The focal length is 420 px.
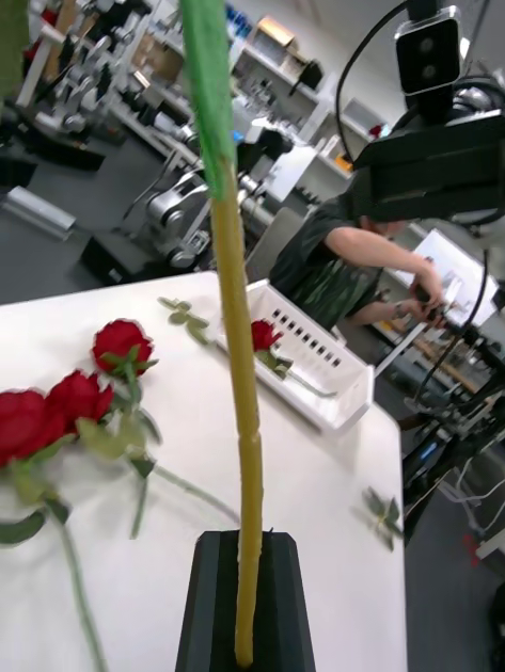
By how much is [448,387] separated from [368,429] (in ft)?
12.087

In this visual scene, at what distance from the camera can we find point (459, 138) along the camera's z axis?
28.8 centimetres

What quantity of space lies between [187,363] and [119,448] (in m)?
0.318

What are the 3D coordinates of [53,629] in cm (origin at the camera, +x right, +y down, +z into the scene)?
(-15.9, 23.6, 33.0)

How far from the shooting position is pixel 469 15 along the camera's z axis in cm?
321.7

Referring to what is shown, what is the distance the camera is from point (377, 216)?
335 millimetres

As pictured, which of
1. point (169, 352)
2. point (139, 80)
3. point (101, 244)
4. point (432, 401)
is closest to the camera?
point (169, 352)

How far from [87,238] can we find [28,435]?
2518 mm

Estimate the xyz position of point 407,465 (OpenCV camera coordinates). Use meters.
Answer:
(0.498, 0.419, 1.350)

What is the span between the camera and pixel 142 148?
5.454 meters

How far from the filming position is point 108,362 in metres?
0.587

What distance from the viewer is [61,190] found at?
9.868ft

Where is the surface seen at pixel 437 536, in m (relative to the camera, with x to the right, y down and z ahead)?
(1.073, 1.167, 2.427)

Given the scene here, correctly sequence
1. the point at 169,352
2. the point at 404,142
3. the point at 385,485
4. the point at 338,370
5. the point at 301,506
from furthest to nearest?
the point at 338,370
the point at 385,485
the point at 169,352
the point at 301,506
the point at 404,142

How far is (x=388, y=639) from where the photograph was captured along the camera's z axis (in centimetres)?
54.2

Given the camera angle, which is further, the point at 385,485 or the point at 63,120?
the point at 63,120

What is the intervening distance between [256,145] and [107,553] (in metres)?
2.150

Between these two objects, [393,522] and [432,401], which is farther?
[432,401]

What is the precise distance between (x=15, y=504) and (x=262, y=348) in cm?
61.2

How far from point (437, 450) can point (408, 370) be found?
350.0cm

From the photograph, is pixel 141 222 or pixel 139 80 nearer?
pixel 139 80

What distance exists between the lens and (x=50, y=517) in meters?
0.398

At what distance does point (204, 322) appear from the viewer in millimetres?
939
